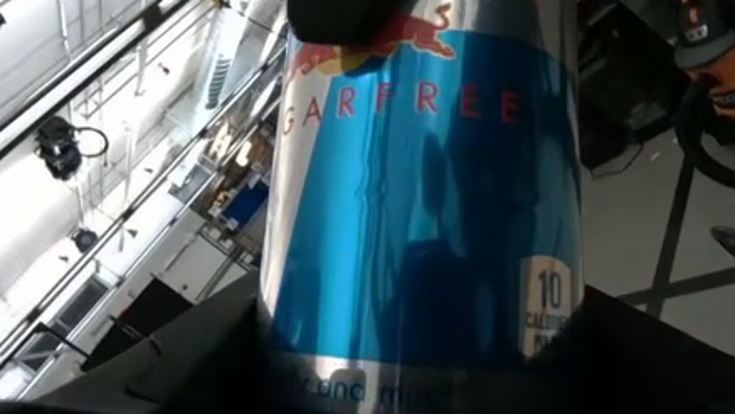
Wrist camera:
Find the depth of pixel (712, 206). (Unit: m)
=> 2.051 metres
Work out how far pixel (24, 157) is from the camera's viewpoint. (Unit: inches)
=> 154.1 inches
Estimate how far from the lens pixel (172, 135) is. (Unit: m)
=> 5.135 metres
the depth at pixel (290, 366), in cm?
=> 7.4 centimetres
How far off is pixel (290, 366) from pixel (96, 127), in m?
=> 4.979 metres
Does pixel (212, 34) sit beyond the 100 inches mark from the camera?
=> yes
